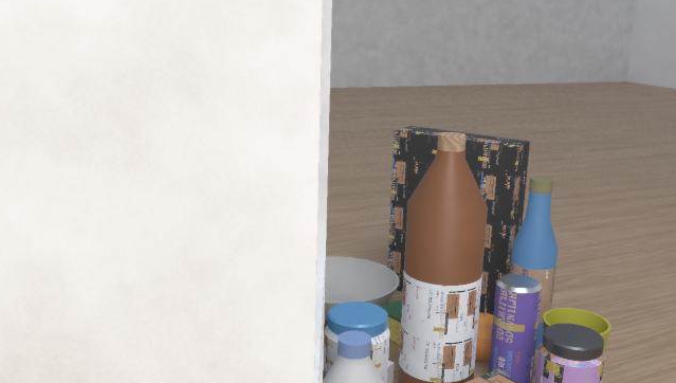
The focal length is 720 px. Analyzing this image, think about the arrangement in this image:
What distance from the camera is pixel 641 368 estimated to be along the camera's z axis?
3.018 ft

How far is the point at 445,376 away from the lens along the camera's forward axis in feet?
2.614

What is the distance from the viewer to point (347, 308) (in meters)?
0.732

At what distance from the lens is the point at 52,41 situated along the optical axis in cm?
21.3

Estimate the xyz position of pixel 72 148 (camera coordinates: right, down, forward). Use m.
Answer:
(-0.079, -0.013, 0.221)

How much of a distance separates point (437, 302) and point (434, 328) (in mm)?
31

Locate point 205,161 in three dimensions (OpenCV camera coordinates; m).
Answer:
(-0.040, -0.009, 0.222)

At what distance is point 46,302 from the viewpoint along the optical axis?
9.20 inches

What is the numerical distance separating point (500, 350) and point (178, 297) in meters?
0.677

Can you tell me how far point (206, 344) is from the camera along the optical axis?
0.779 feet

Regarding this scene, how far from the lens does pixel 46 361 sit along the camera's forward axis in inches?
9.41

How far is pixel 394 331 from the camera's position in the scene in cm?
97.5

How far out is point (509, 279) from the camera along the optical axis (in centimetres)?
84.7

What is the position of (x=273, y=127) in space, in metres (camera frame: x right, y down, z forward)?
(-0.019, -0.019, 0.219)
